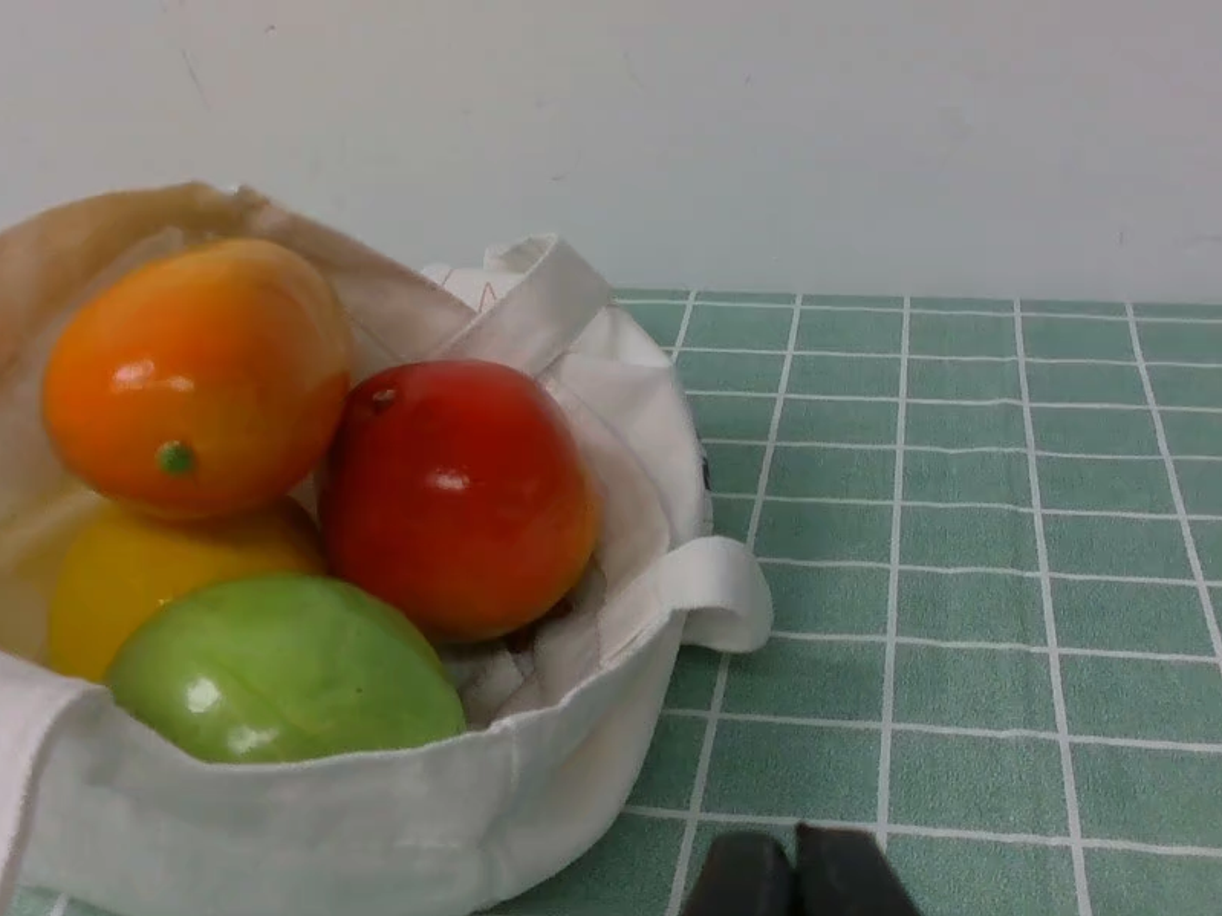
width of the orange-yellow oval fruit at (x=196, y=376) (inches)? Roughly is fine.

approx. 3 in

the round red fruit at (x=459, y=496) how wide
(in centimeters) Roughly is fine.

approx. 7 cm

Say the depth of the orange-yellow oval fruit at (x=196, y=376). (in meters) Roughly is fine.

approx. 0.29 m

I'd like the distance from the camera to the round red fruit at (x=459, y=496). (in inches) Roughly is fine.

approx. 14 in

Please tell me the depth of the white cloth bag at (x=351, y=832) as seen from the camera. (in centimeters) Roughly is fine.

approx. 26 cm

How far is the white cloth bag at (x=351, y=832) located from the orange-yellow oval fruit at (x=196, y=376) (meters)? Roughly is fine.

approx. 0.11 m

